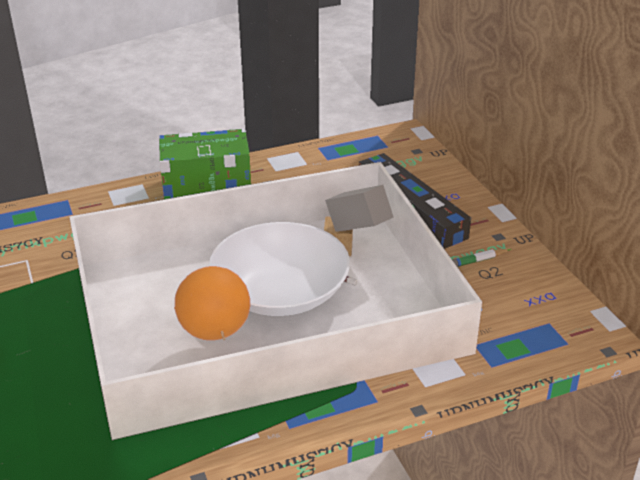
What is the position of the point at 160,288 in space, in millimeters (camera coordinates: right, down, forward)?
(-192, 58, 1123)

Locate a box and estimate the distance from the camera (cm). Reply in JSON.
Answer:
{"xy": [203, 162], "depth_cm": 124.2}

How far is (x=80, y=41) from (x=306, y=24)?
1.534 meters

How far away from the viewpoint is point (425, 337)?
0.993 m

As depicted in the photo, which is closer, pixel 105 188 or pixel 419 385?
pixel 419 385

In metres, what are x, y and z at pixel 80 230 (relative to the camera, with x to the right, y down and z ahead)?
(-0.291, -0.012, 1.131)

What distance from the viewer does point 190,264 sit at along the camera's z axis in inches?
45.73

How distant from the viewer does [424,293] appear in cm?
111.4

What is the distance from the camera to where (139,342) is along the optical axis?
3.430 feet

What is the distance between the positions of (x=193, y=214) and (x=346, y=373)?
31.4 centimetres

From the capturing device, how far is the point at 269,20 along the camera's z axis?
2.201 meters

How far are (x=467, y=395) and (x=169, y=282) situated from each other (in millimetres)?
387

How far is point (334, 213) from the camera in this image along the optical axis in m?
1.145

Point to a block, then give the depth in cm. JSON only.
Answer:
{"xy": [359, 208], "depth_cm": 110.3}

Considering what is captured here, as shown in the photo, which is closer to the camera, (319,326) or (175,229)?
(319,326)

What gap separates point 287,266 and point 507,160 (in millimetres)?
332

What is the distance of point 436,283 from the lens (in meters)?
1.095

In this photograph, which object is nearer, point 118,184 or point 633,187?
point 633,187

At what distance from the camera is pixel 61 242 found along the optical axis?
1208mm
